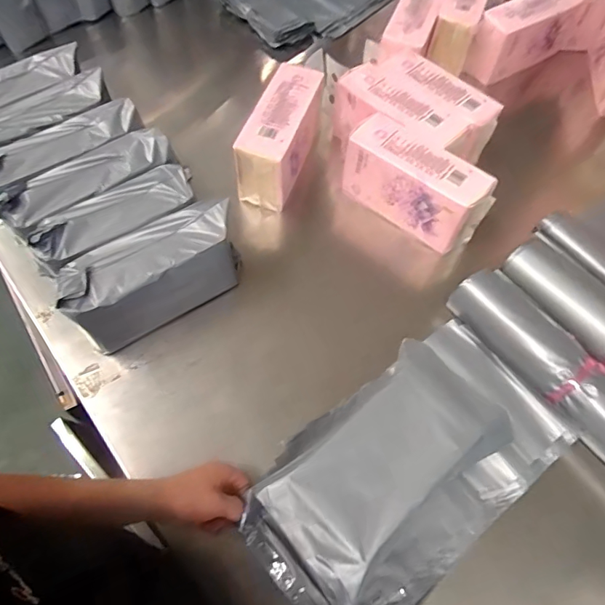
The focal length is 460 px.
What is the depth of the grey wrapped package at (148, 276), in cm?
69.0
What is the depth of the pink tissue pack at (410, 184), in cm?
80.5
